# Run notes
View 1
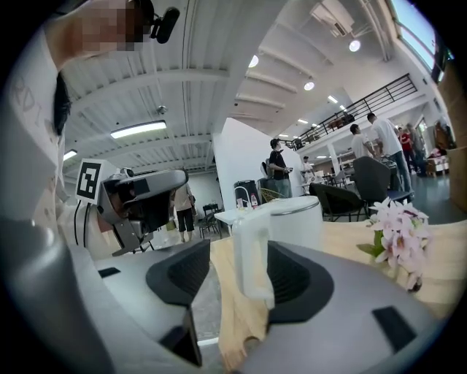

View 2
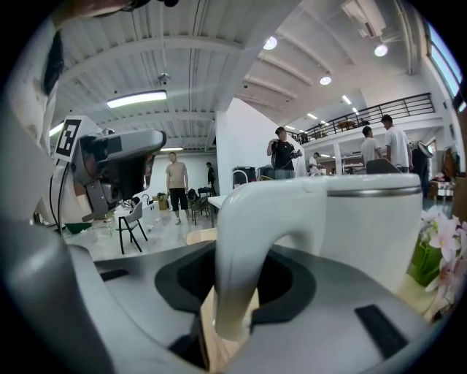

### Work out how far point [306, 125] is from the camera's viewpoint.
5.17 metres

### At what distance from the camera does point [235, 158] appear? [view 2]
2.69 metres

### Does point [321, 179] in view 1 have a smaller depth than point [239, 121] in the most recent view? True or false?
true

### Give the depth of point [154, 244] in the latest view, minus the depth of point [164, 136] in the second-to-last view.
-0.67 metres

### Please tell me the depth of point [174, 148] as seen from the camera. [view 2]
3.91 metres

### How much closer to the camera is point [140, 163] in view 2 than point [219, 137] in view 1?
2.47 metres

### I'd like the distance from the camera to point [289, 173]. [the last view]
2.01 metres

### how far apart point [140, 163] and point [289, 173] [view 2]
2.25 metres

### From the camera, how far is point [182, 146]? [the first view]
3.10 metres

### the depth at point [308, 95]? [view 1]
3.76 metres

